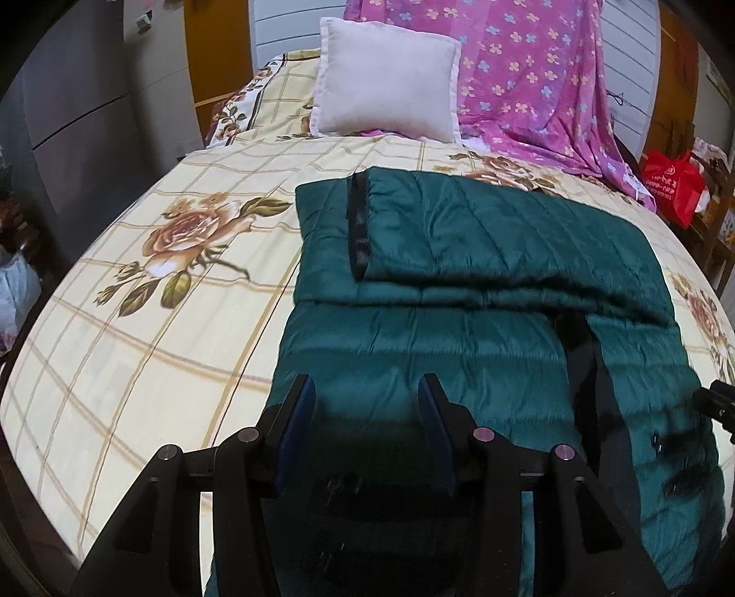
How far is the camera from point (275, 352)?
0.706ft

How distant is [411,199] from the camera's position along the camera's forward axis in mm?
213

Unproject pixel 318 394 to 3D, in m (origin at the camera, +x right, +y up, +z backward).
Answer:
(-0.029, -0.052, -0.162)

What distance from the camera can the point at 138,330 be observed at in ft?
0.741

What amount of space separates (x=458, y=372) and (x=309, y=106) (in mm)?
816

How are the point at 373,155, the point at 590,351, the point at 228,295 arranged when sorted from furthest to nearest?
1. the point at 373,155
2. the point at 228,295
3. the point at 590,351

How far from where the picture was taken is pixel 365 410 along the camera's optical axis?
0.156 m

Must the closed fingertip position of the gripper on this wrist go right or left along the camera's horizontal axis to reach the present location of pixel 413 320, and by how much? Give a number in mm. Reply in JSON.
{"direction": "right", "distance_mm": 33}

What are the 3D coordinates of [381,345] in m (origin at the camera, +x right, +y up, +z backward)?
(0.009, -0.025, -0.185)

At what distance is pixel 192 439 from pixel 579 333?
316mm

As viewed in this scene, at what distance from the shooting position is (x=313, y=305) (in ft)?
0.689

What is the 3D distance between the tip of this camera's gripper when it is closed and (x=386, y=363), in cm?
4.7

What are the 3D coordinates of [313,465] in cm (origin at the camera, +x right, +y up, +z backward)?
(-2.9, -8.6, -13.5)

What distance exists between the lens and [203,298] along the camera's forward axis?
0.254 metres

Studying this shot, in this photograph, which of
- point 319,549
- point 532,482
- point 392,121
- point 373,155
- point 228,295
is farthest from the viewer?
point 392,121

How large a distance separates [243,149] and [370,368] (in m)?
0.633

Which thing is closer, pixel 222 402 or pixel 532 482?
pixel 532 482

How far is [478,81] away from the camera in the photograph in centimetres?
64.5

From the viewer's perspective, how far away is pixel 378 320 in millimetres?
198

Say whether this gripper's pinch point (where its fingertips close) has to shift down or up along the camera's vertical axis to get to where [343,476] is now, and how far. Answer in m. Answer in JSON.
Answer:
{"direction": "down", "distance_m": 0.055}

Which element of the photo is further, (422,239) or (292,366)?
(422,239)

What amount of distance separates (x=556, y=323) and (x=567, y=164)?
0.856 meters

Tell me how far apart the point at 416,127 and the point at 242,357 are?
720 millimetres

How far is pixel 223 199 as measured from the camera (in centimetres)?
39.8

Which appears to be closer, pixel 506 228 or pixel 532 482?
pixel 532 482

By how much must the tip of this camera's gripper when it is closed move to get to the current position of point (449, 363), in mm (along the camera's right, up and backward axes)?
(53, -1, -45)

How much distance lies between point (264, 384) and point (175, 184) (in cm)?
49.7
